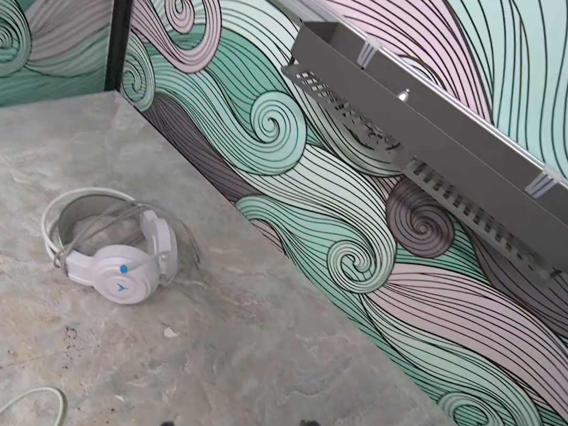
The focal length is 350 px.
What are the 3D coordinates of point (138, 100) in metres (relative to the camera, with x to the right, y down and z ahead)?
(-0.378, -0.271, 0.894)

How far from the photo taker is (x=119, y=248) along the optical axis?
46.5cm

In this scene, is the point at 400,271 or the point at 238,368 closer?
the point at 238,368

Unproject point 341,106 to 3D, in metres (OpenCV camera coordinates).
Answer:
(0.069, -0.124, 0.474)

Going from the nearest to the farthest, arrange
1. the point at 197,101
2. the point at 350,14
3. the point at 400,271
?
the point at 350,14, the point at 400,271, the point at 197,101

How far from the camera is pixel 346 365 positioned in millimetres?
649

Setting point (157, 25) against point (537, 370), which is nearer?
point (537, 370)

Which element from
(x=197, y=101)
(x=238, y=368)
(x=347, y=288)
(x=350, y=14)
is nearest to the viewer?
(x=238, y=368)

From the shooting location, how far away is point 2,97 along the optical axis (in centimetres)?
70.3

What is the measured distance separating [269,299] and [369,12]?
0.467m

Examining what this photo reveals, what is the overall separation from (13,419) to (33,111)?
58.2 centimetres

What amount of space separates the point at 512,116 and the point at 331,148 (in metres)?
0.261

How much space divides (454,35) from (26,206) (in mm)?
689

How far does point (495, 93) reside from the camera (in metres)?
0.528

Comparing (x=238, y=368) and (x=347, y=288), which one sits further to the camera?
(x=347, y=288)

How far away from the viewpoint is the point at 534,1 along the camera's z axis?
1.579ft

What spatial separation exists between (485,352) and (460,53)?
1.470 ft

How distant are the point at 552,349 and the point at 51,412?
0.710 m

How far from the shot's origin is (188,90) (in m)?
0.800

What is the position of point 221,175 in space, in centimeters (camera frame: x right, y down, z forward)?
(-14.8, -7.9, 82.3)

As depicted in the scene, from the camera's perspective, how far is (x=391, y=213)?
0.652 m

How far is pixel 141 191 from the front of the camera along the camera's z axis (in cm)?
69.2

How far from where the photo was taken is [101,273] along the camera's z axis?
1.504 ft
